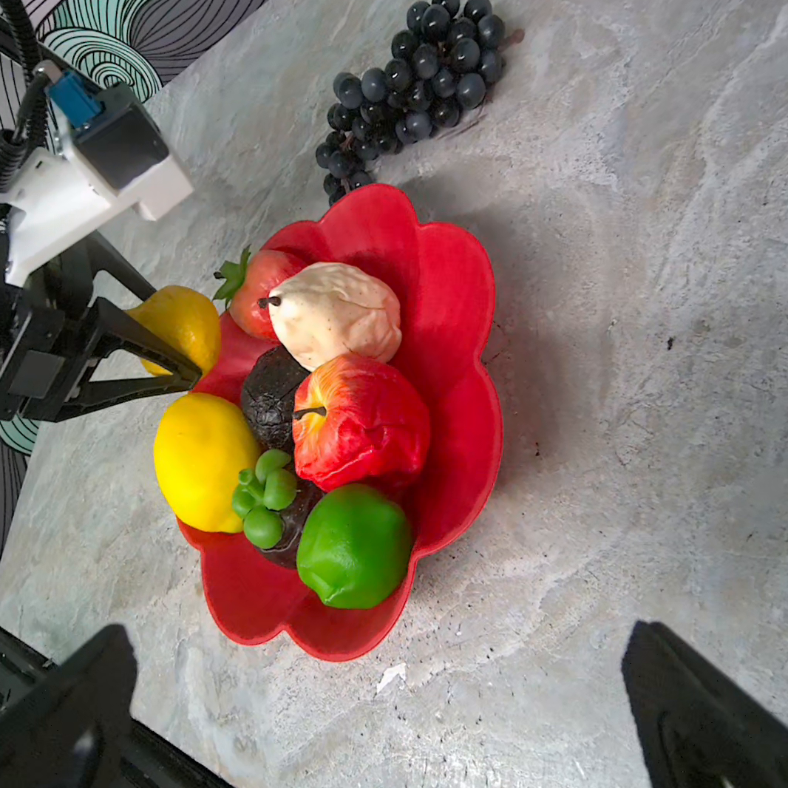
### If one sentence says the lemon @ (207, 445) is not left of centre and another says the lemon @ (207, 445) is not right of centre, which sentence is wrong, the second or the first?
the first

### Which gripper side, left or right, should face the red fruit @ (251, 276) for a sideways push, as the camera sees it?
left

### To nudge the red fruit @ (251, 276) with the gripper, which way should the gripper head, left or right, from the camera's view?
left

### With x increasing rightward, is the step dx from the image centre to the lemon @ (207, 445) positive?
no

